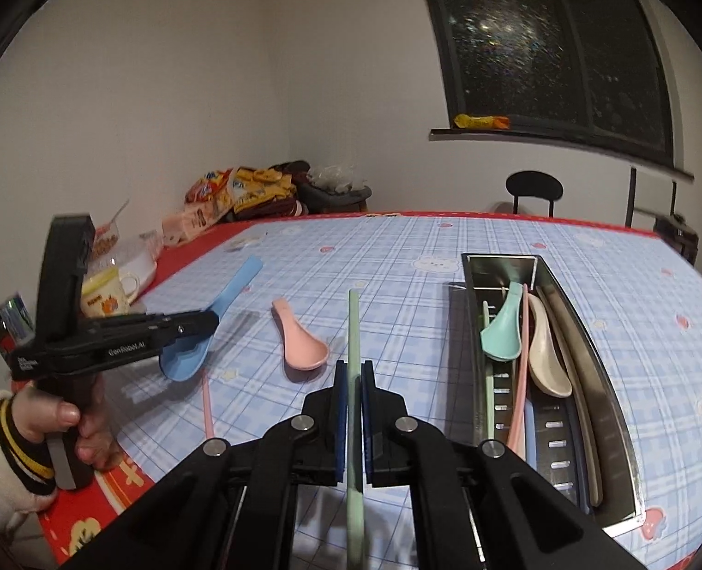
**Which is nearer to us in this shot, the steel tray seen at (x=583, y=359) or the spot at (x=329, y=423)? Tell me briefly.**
Looks like the spot at (x=329, y=423).

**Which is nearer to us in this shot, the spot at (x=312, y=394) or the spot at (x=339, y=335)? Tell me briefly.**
Looks like the spot at (x=312, y=394).

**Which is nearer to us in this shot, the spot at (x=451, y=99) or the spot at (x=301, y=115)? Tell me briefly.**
Looks like the spot at (x=451, y=99).

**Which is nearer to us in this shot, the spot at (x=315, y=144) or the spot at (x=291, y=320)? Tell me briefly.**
Looks like the spot at (x=291, y=320).

